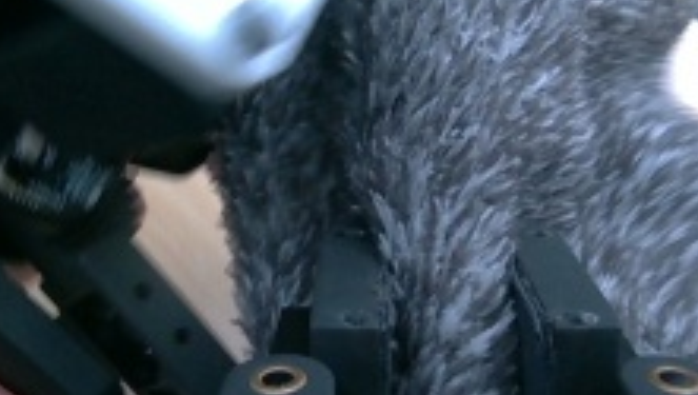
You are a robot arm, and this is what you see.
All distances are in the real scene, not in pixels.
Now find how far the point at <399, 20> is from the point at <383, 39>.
about 0.5 centimeters

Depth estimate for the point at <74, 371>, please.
about 8.4 centimeters

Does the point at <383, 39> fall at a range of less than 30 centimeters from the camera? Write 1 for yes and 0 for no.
1

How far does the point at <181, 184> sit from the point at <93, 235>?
about 23.6 centimeters

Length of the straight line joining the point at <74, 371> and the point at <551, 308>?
about 6.3 centimeters

